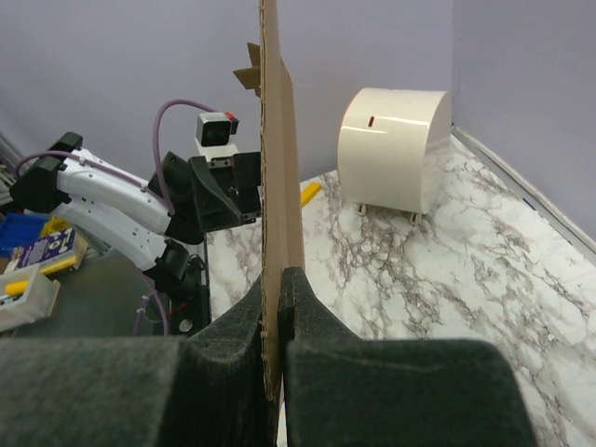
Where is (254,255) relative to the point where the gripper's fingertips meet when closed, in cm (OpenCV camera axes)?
(-9.9, 5.3, 71.5)

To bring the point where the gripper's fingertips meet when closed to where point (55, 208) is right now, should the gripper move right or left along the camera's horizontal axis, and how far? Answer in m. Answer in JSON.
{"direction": "left", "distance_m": 0.389}

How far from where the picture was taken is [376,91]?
28.74 inches

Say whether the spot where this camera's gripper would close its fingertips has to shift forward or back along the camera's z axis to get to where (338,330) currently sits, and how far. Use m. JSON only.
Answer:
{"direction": "back", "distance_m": 0.067}

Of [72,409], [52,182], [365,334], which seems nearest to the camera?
[72,409]

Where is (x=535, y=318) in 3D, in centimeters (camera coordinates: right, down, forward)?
(38.8, 15.3, 59.8)

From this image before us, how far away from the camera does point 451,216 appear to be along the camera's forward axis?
0.788 m

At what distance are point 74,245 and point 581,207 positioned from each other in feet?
3.900

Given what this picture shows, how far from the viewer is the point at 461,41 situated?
33.67 inches

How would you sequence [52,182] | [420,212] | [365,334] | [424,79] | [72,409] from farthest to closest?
[424,79], [420,212], [365,334], [52,182], [72,409]

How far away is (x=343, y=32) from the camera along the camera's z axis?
811 mm

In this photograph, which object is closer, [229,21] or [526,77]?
[526,77]

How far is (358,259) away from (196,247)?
42.4cm

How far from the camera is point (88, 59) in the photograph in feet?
2.398

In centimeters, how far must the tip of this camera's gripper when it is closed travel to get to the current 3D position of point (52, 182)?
54.4

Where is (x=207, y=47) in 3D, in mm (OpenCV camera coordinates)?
(-195, -376, 768)

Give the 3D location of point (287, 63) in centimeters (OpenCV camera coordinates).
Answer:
(-2.8, -36.6, 82.9)

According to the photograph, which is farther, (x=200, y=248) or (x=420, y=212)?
(x=200, y=248)

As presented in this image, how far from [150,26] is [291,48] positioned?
291mm

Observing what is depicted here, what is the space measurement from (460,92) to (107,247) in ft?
3.421

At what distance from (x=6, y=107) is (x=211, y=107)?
0.418 meters

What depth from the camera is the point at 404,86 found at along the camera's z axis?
930 millimetres

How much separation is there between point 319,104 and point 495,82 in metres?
0.395

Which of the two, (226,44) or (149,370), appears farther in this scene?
(226,44)

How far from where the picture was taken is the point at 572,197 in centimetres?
68.6

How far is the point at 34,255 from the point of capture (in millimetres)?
1004

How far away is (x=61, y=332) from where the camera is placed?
852 mm
